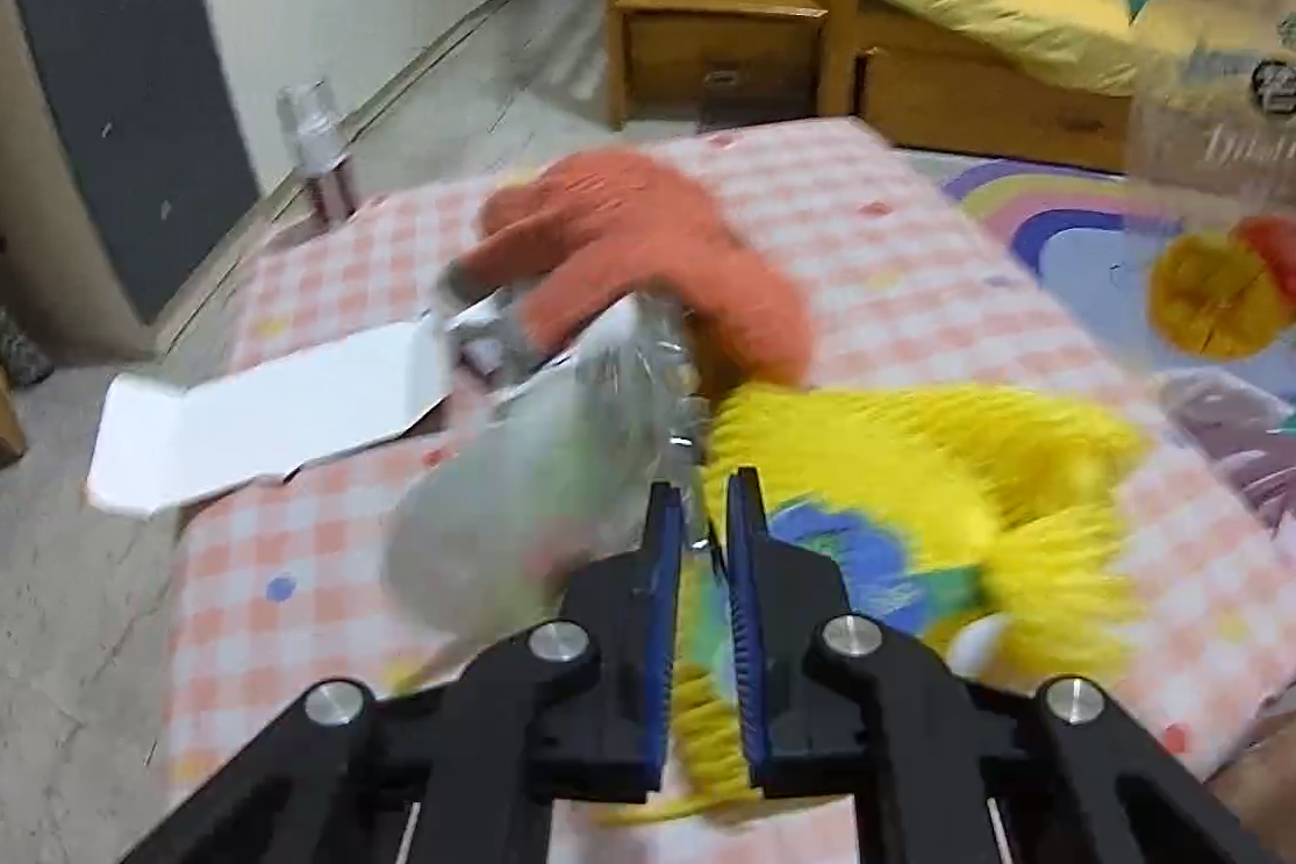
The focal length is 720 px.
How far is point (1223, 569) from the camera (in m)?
0.225
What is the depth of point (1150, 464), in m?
0.269
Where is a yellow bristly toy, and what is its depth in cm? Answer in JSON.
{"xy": [946, 477], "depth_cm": 21.1}
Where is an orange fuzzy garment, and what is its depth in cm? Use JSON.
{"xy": [666, 256], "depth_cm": 25.8}
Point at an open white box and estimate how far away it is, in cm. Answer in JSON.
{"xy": [272, 407], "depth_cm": 29.5}
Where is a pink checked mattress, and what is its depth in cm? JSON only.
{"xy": [911, 243], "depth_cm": 39.6}
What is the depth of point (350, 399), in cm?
30.1
